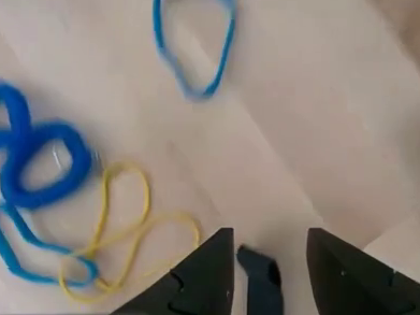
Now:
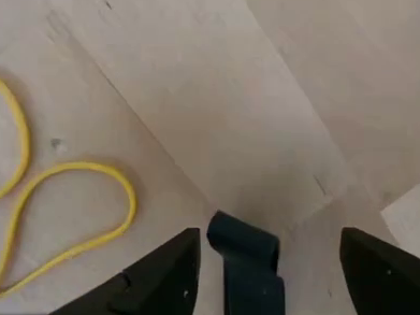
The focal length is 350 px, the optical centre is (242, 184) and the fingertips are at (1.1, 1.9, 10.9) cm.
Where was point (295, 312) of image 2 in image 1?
out of view
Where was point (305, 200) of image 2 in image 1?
[296, 242]
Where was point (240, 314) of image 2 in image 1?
[254, 311]
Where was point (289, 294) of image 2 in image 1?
[287, 305]
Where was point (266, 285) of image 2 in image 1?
[272, 295]
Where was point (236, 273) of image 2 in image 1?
[254, 287]
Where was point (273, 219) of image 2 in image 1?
[276, 253]
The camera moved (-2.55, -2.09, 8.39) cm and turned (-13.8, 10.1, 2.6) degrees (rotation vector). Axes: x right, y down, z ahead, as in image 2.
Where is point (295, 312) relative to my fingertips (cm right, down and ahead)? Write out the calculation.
Same point in image 1: out of view, so can't triangulate
Depth ≈ 13.4 cm
Right of the camera = (x - centre x) × depth / focal length = (295 - 242) × 13.4 / 350 = 2.0 cm
Down from the camera = (y - centre y) × depth / focal length = (312 - 184) × 13.4 / 350 = 4.9 cm
Offset = (right, down, depth) - fingertips = (2.0, 4.9, 13.4) - (1.1, 1.9, 10.9) = (0.9, 3.0, 2.5) cm
If I closed now, would that point be between the fingertips? no
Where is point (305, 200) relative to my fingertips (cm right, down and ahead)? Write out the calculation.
Same point in image 1: (296, 242)
Lens distortion: small
Without the rotation = (296, 242) rotated by (13.8, -10.1, -2.6) degrees = (234, 156)
Disparity in x = 234 - 305 = -71 px
Pixels from centre = 234 - 242 = -8 px
Depth = (focal length × move right - pixels from centre × move ahead) / disparity = (350 × (-2.55) - (-8) × 8.39) / (-71) = (-892.5 - (-67.12)) / (-71) = -825.38 / (-71) = 11.6 cm
Right of the camera = (x - centre x) × depth / focal length = (305 - 242) × 11.6 / 350 = 2.1 cm
Down from the camera = (y - centre y) × depth / focal length = (200 - 184) × 11.6 / 350 = 0.5 cm
Offset = (right, down, depth) - fingertips = (2.1, 0.5, 11.6) - (1.1, 1.9, 10.9) = (1.0, -1.4, 0.7) cm
If I closed now, would that point be between the fingertips? maybe
